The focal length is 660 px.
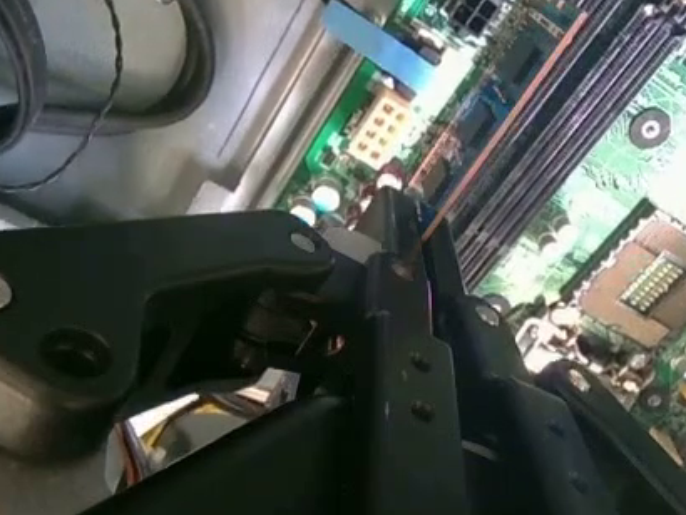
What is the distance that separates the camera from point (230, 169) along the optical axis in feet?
0.69

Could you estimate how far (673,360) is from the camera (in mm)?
226

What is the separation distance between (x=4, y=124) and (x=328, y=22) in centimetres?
9.2

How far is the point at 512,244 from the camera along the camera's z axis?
0.656ft

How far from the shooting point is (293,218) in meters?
0.12

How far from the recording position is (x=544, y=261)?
20.9cm

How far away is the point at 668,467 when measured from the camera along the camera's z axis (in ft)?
0.33

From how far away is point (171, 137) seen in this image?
0.21 m

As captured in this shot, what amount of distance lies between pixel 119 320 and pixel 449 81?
0.404ft

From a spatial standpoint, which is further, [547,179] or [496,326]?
[547,179]

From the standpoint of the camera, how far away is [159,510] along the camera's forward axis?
2.50 inches

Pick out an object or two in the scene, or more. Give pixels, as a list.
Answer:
- stick [507,121]

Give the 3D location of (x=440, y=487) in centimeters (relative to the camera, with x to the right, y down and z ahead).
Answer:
(1.1, 2.5, 7.1)

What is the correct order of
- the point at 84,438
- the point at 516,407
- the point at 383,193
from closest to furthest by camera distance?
the point at 84,438 < the point at 516,407 < the point at 383,193

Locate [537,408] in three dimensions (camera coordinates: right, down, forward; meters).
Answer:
(0.028, 0.021, 0.092)

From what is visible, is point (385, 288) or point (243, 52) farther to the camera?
point (243, 52)

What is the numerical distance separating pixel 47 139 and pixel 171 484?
0.17m

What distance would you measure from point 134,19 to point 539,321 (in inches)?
6.09
